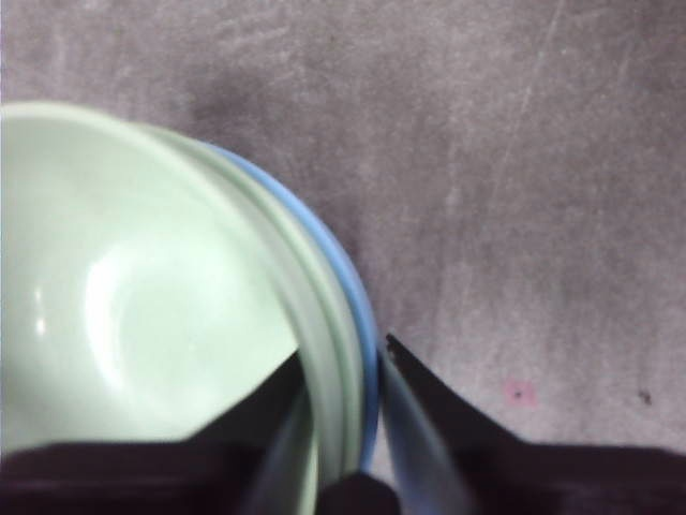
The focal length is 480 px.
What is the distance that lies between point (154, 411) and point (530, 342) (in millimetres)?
129

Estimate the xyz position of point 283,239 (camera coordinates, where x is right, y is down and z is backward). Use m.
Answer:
(-0.017, -0.004, -0.121)

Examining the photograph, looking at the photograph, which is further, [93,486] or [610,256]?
[610,256]

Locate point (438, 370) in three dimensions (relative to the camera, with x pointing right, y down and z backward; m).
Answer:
(0.031, 0.041, -0.171)

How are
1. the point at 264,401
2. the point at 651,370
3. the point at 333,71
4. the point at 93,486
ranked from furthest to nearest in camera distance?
the point at 333,71, the point at 651,370, the point at 264,401, the point at 93,486

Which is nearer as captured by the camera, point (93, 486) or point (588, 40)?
point (93, 486)

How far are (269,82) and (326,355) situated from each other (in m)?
0.126

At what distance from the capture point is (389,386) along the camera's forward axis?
11.7 centimetres

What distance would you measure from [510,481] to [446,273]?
0.118m

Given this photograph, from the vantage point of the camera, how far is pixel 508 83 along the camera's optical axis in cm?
16.7

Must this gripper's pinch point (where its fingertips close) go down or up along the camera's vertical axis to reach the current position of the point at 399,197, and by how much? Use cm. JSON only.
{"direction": "up", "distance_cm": 4.7}

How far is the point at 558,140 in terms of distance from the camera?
161mm

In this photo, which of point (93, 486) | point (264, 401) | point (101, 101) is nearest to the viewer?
point (93, 486)

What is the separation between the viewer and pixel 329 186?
0.185 metres

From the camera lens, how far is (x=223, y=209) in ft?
0.388

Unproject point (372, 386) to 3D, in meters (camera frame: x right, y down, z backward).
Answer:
(0.005, 0.034, -0.124)

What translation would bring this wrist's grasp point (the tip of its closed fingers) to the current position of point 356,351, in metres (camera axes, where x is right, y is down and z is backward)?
(0.001, -0.002, 0.014)

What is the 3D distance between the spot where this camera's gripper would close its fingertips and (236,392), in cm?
5.0

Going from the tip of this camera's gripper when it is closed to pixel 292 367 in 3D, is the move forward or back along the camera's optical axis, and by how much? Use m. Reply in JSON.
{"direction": "back", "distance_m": 0.025}

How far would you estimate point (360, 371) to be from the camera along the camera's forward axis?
120mm

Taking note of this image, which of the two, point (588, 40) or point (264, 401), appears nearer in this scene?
point (264, 401)

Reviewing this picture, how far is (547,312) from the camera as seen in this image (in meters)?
0.161

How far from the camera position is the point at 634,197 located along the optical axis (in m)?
0.154

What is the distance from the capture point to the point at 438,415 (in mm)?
89

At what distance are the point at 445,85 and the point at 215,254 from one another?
100 mm

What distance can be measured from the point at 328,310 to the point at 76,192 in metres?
0.095
